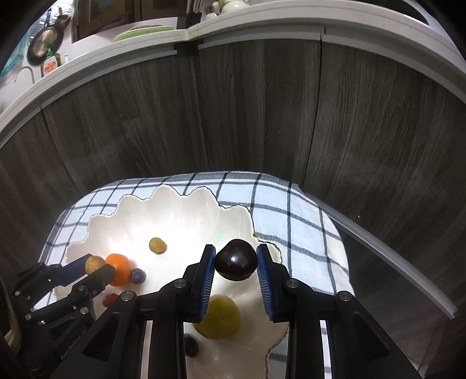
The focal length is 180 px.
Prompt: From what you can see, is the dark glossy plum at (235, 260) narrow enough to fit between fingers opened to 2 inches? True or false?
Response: true

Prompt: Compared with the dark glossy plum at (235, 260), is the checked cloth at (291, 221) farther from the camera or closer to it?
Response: farther

